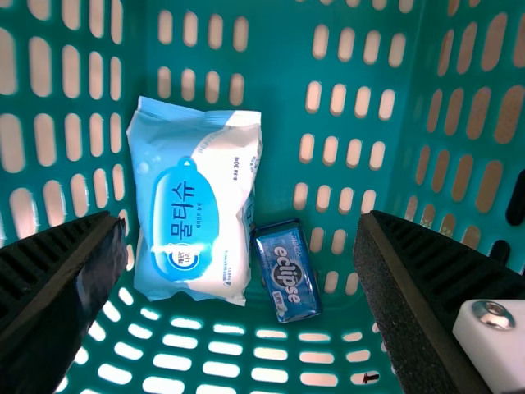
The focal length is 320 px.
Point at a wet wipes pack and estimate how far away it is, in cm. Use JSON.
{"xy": [195, 158], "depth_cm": 19.8}
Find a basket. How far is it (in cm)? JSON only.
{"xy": [389, 100], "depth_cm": 23.1}
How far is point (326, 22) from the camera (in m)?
0.219
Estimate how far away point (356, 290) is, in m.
0.273
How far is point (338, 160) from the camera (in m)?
0.242
